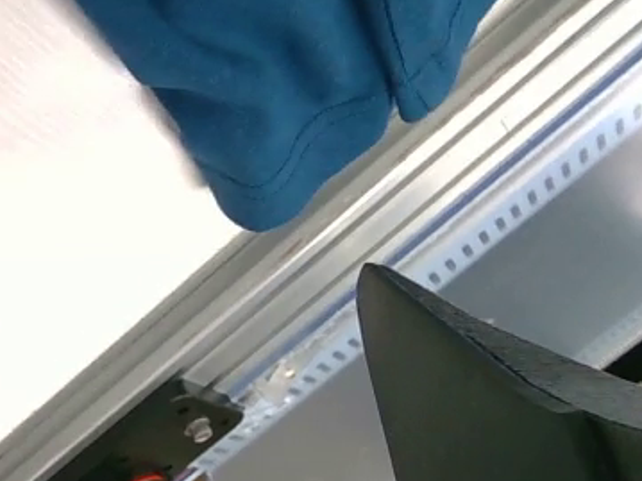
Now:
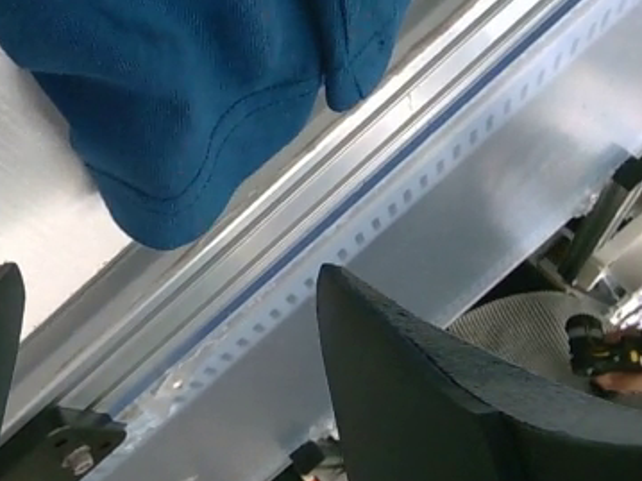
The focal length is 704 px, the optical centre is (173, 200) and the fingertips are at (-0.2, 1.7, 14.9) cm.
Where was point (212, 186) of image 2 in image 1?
[297, 179]
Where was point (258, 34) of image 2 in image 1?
[321, 59]
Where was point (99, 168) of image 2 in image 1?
[204, 163]
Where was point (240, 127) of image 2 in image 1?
[323, 134]
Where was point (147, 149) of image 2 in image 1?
[236, 146]
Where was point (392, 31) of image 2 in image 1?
[450, 53]
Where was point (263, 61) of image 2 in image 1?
[332, 80]
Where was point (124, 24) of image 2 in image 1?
[213, 52]
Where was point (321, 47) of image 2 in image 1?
[384, 68]
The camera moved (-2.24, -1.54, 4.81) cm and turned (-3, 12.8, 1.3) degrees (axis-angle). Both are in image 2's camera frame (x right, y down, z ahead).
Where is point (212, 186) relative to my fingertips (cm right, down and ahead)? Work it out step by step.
In image 1: (297, 179)
Lens distortion: small
Without the rotation = (297, 179) rotated by (3, -12.8, -1.3) degrees = (138, 141)
Disparity in x = 138 - 212 = -74 px
Pixels from centre = 138 - 173 = -35 px
Depth = (focal length · move right - pixels from centre · move ahead) / disparity = (704 · (-2.24) - (-35) · 4.81) / (-74) = (-1576.96 - (-168.35)) / (-74) = -1408.61 / (-74) = 19.0 cm
Right of the camera = (x - centre x) · depth / focal length = (212 - 173) · 19.0 / 704 = 1.1 cm
Down from the camera = (y - centre y) · depth / focal length = (186 - 200) · 19.0 / 704 = -0.4 cm
Offset = (right, down, depth) - fingertips = (1.1, -0.4, 19.0) - (-0.2, 1.7, 14.9) = (1.3, -2.1, 4.1) cm
Between the fingers? no
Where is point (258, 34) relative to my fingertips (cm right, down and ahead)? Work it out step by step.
In image 1: (321, 59)
Lens distortion: small
Without the rotation = (321, 59) rotated by (3, -12.8, -1.3) degrees = (159, 22)
Disparity in x = 159 - 258 = -99 px
Pixels from centre = 159 - 173 = -14 px
Depth = (focal length · move right - pixels from centre · move ahead) / disparity = (704 · (-2.24) - (-14) · 4.81) / (-99) = (-1576.96 - (-67.34)) / (-99) = -1509.62 / (-99) = 15.2 cm
Right of the camera = (x - centre x) · depth / focal length = (258 - 173) · 15.2 / 704 = 1.8 cm
Down from the camera = (y - centre y) · depth / focal length = (34 - 200) · 15.2 / 704 = -3.6 cm
Offset = (right, down, depth) - fingertips = (1.8, -3.6, 15.2) - (-0.2, 1.7, 14.9) = (2.0, -5.3, 0.3) cm
Between the fingers? no
